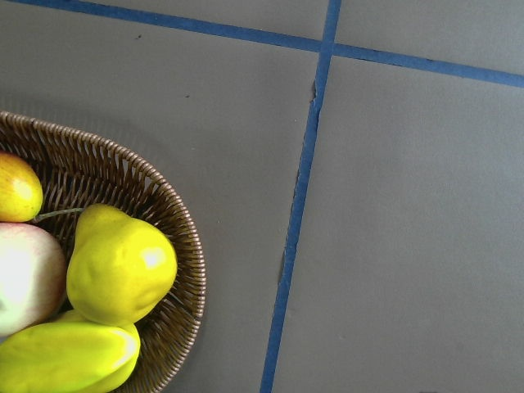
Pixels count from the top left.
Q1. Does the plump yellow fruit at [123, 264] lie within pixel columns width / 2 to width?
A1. no

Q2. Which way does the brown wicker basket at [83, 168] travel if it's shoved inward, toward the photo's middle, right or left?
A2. right

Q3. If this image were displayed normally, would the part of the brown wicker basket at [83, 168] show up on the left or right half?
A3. left

